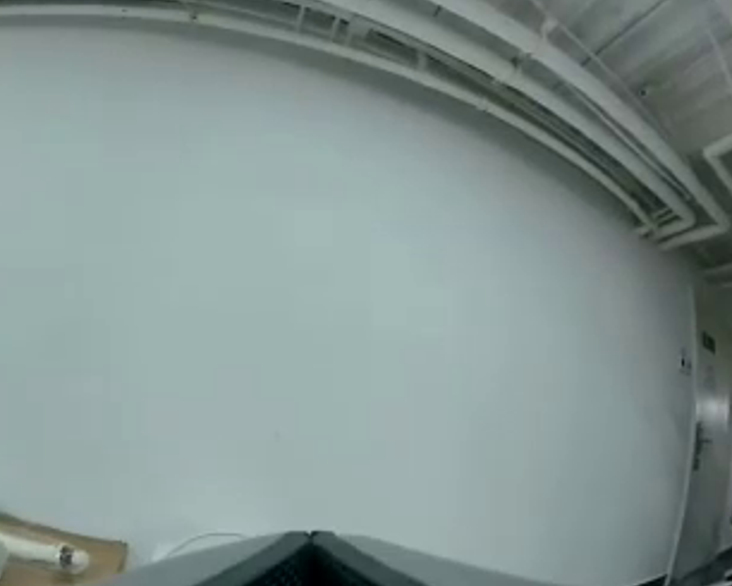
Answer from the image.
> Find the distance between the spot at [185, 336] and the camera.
~96.7 cm
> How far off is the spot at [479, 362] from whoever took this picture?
~138.2 cm
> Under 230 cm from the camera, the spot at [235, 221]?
yes
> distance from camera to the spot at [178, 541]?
~78.0 cm
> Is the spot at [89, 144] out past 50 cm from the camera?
yes
